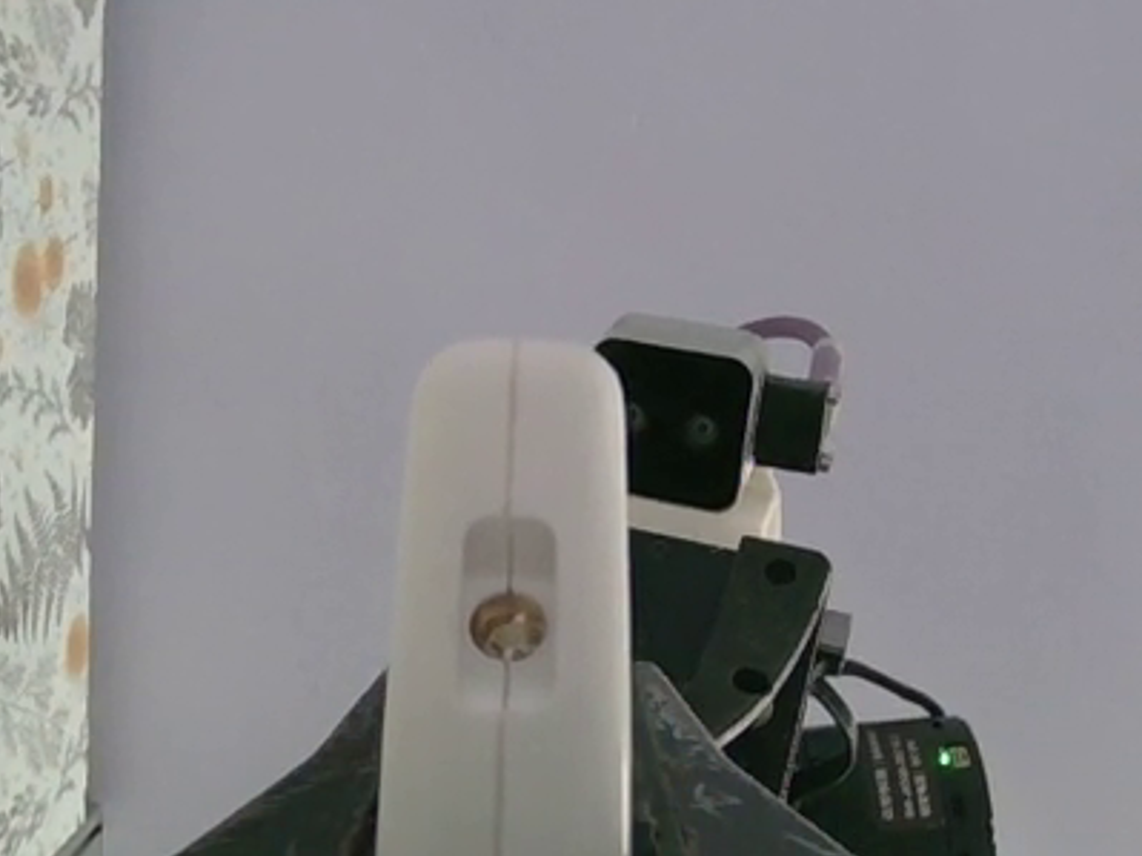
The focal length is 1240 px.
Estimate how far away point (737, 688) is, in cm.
24.9
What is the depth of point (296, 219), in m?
0.789
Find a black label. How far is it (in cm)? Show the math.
Pixel: (903, 754)
Opposite edges: (898, 728), (908, 828)
Apparent size = √((908 - 898)² + (828 - 728)²) = 100 px
Real size ≈ 2.7 cm
Depth = focal length · real size / apparent size = 1240 · 2.7 / 100 = 33.5 cm
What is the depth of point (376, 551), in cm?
81.9
